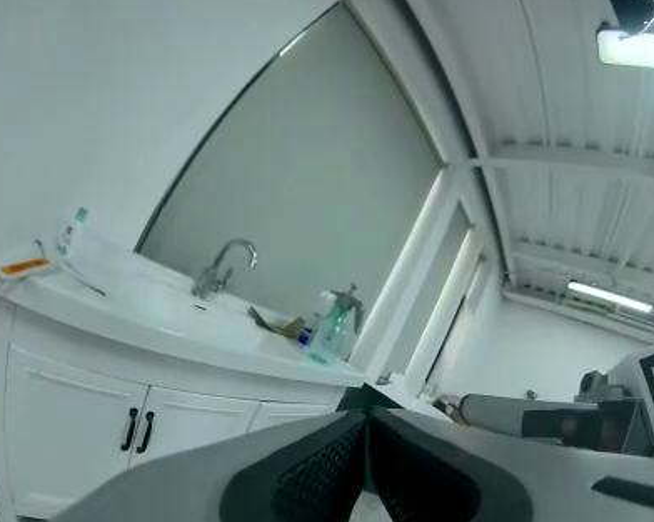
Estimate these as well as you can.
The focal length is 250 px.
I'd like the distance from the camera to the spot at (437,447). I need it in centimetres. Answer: approx. 6.4 centimetres
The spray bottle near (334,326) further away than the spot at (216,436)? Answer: yes
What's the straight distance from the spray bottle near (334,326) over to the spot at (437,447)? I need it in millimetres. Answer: approx. 838 millimetres
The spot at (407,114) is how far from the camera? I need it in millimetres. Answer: approx. 1709 millimetres
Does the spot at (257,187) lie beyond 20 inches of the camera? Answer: yes
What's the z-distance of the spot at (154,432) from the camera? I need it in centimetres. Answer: approx. 45.4 centimetres
